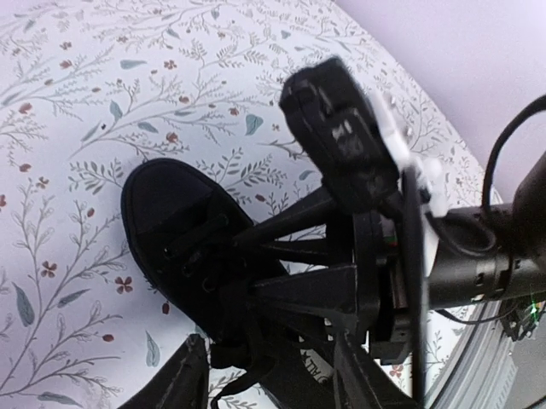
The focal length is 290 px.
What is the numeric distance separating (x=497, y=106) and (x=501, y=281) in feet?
1.769

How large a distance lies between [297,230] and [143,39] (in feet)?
1.034

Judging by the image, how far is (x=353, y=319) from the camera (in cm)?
11.0

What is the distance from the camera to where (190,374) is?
0.241ft

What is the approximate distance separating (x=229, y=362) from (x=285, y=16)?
0.530 m

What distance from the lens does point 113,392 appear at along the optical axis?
0.153 metres

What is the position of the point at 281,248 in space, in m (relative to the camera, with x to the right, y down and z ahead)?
(0.008, 0.032, 0.191)

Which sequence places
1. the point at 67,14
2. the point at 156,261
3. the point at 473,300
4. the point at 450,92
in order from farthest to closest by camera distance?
the point at 450,92 > the point at 67,14 > the point at 156,261 > the point at 473,300

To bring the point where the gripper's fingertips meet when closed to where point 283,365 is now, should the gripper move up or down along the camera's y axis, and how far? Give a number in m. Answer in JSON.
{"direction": "down", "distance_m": 0.051}

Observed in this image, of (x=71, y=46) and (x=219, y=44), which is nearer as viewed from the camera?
(x=71, y=46)

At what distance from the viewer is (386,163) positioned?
86 millimetres

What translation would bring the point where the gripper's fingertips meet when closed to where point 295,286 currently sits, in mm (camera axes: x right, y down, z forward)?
(12, -11, 39)

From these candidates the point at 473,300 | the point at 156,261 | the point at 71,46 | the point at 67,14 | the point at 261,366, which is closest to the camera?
the point at 473,300

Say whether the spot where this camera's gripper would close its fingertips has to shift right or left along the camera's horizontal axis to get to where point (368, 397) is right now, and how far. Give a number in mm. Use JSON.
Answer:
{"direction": "right", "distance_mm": 24}

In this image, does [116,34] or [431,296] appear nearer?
[431,296]

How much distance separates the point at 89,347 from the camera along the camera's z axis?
16.1cm

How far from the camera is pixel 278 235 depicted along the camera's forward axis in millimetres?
175

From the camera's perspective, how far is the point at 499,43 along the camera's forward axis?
39.3cm

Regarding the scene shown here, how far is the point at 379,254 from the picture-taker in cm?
12.4

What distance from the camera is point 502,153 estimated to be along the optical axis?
48.0 centimetres

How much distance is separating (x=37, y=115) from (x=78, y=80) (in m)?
0.061

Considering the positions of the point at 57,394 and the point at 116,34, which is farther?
the point at 116,34

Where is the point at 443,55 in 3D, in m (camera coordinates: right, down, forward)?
(0.371, -0.311, 0.496)

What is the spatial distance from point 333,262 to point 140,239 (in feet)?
0.420

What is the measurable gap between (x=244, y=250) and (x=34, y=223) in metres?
0.172

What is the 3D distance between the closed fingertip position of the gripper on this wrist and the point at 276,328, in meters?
0.075

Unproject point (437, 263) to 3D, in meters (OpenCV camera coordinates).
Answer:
(0.080, 0.030, 0.122)
